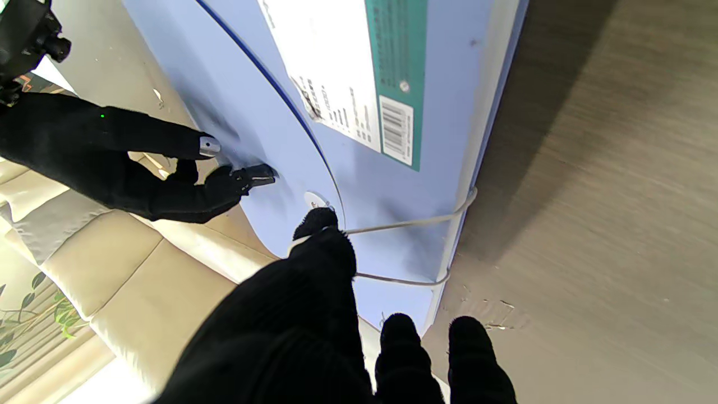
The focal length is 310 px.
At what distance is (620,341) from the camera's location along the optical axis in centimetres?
16.7

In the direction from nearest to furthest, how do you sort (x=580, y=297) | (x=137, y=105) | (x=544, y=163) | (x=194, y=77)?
(x=544, y=163)
(x=580, y=297)
(x=194, y=77)
(x=137, y=105)

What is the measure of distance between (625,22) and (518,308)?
177 mm

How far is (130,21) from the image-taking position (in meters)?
0.29

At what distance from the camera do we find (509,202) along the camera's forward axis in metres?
0.15

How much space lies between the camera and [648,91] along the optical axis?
0.294ft

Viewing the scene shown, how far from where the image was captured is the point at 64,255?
676mm

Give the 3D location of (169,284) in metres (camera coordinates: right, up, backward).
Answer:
(-0.371, -0.160, -0.638)

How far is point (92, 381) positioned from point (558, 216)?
0.69m

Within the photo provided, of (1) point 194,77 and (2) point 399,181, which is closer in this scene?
(2) point 399,181

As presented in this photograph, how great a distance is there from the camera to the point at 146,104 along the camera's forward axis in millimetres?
450

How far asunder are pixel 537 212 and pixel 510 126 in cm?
4.7

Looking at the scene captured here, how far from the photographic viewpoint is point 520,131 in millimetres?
123

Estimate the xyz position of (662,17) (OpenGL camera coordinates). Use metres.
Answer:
(0.082, 0.050, -0.078)

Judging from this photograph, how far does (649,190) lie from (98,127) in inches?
10.79

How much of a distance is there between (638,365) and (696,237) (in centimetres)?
10.8

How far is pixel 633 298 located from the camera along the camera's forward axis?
0.467 feet

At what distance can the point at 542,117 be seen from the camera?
11.4cm

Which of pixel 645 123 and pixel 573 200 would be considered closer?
pixel 645 123

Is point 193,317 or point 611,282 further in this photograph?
point 193,317

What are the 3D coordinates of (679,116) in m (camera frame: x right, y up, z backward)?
(0.099, 0.027, -0.089)

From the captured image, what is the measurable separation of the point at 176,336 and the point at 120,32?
18.58 inches

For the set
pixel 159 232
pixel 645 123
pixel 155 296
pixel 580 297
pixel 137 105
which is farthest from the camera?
pixel 159 232
